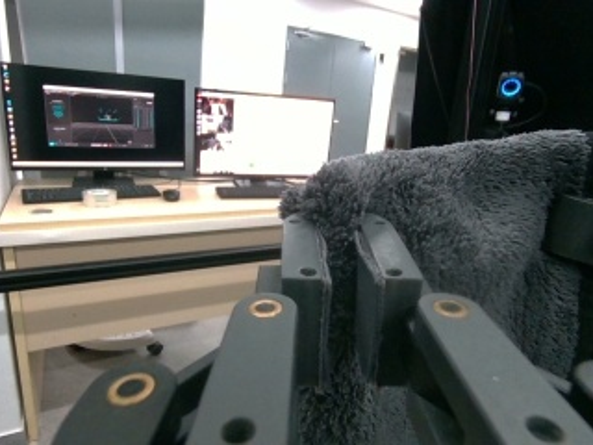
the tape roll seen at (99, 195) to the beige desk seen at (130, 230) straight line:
18.0 cm.
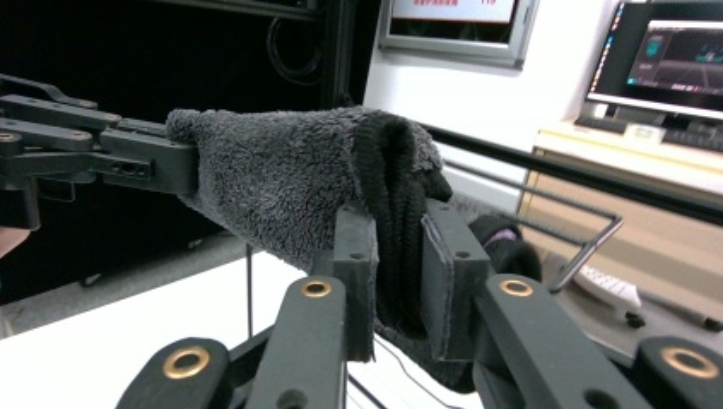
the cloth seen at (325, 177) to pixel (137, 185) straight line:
11.3 cm.
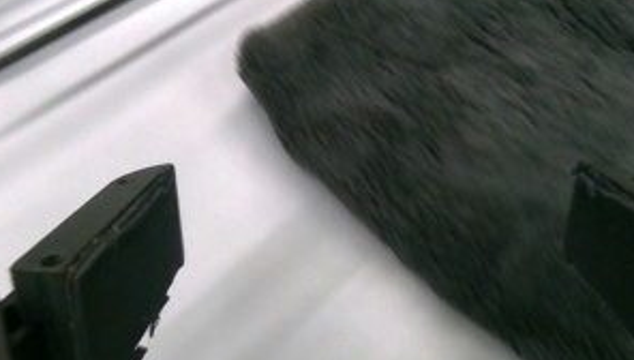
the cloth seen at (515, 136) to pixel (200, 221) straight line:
10.6 cm.
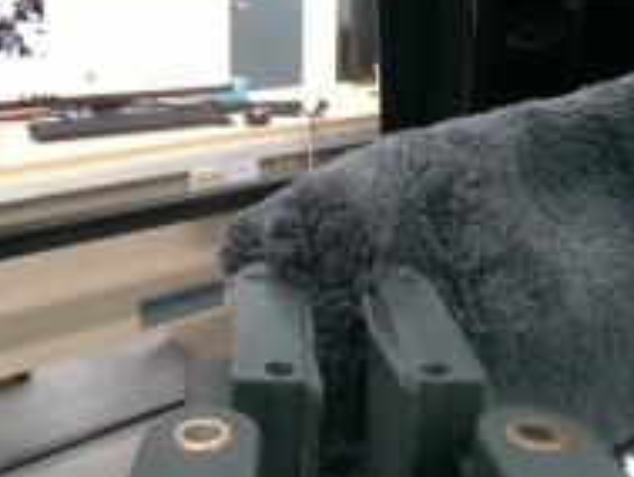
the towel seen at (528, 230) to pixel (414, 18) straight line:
133.2 cm.
